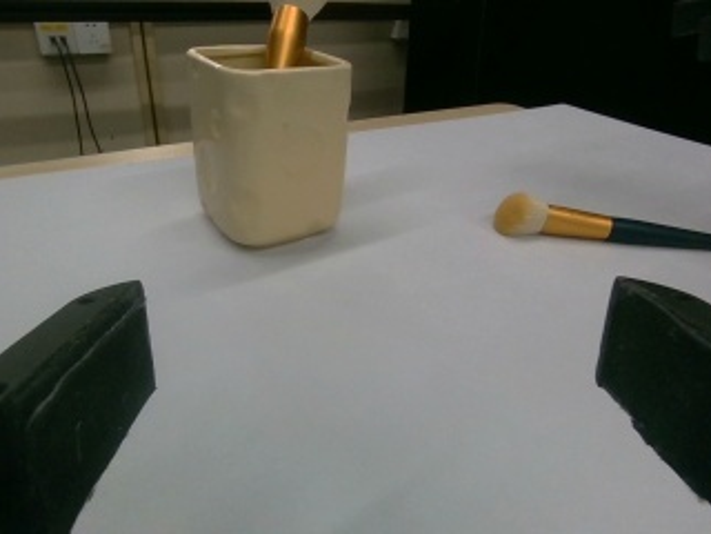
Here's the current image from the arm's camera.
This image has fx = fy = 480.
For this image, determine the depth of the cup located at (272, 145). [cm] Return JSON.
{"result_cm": 26.8}
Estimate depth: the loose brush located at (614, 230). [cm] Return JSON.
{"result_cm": 34.6}
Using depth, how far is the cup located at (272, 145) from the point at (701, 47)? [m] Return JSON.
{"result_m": 0.245}
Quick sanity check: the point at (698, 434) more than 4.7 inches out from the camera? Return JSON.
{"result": false}
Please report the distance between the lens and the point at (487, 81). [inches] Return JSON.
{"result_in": 58.9}
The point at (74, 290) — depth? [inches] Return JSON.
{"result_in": 10.1}
